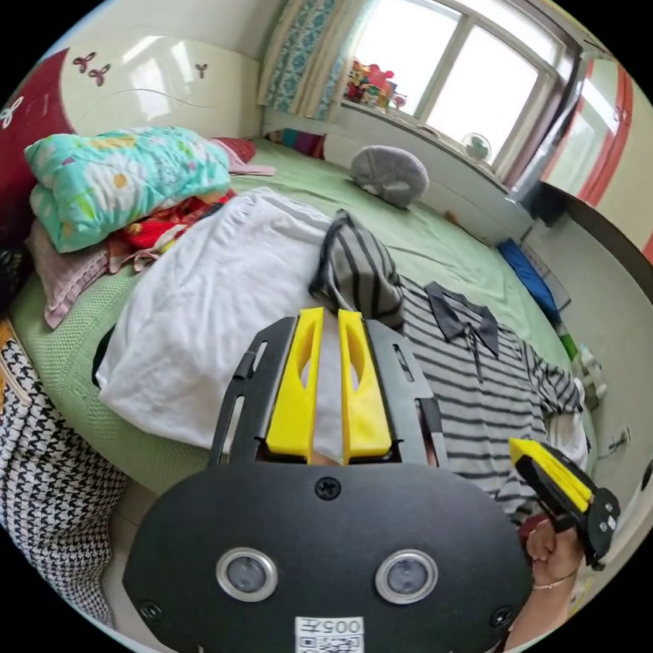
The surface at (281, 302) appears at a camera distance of 23 centimeters.
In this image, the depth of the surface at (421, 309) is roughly 46 centimeters.
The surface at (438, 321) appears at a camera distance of 45 centimeters.
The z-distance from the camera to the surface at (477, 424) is 31 centimeters.
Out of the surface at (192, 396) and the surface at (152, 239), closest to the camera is the surface at (192, 396).
